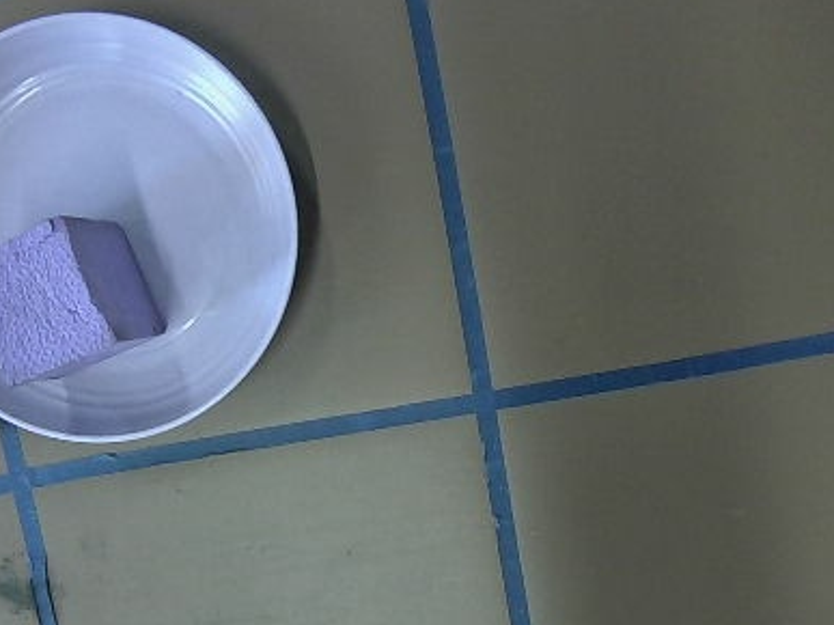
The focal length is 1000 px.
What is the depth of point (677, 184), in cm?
46.5
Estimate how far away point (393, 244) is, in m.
0.48
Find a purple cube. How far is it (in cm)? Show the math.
Position in the image: (59, 298)
Edge pixels: (30, 231), (88, 364)
Apparent span = √((88 − 30)² + (364 − 231)²) = 145 px
Physical span ≈ 6.0 cm
Depth = focal length × physical span ÷ apparent span = 1000 × 6.0 ÷ 145 = 41.4 cm
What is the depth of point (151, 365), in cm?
49.1
